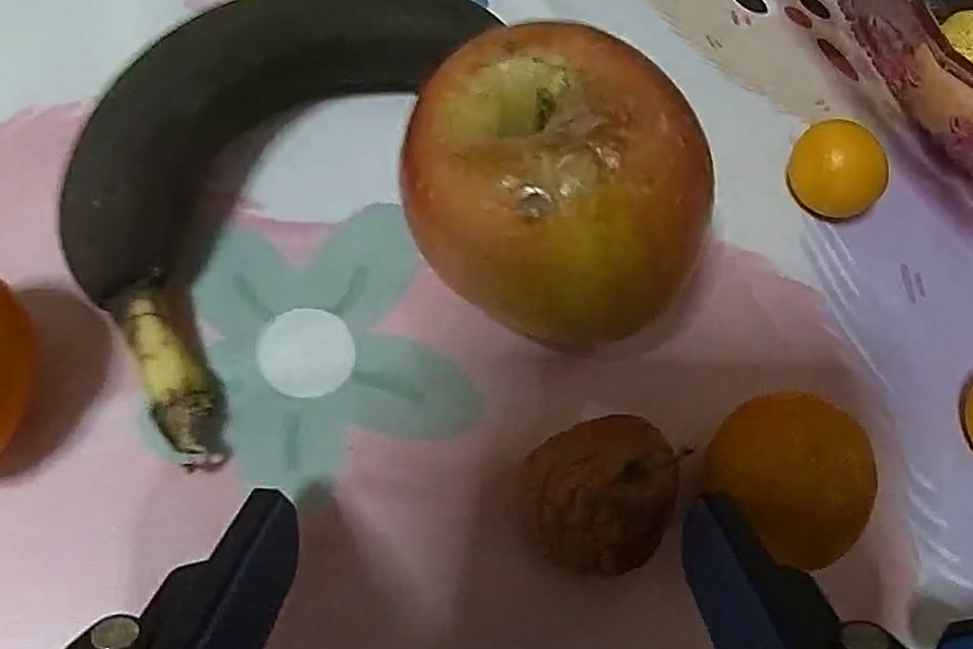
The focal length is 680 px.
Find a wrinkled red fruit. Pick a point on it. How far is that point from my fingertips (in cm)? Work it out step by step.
Where the fingertips would meet: pixel (480, 506), depth ≈ 13.1 cm
Wrinkled red fruit: pixel (598, 508), depth ≈ 11.6 cm
Forward = object depth - fingertip depth = 11.6 - 13.1 = -1.5 cm
Right of the fingertips ≈ 2.1 cm
Down from the fingertips ≈ -0.3 cm
Distance = sqrt(forward^2 + right^2 + down^2) = sqrt((-1.5)^2 + 2.1^2 + (-0.3)^2) = 2.6 cm
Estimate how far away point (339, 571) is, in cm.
12.4
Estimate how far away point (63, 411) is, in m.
0.125
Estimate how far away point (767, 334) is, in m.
0.169
